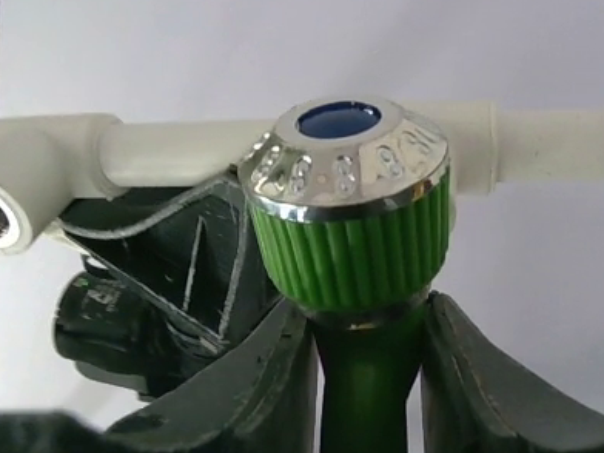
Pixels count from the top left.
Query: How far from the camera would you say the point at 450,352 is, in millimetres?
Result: 106 mm
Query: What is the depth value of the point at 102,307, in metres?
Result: 0.362 m
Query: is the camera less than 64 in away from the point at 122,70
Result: Yes
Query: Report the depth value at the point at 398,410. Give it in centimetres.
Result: 12.6 cm
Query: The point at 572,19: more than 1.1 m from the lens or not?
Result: No
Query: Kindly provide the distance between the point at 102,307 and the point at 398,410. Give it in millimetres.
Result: 272 mm
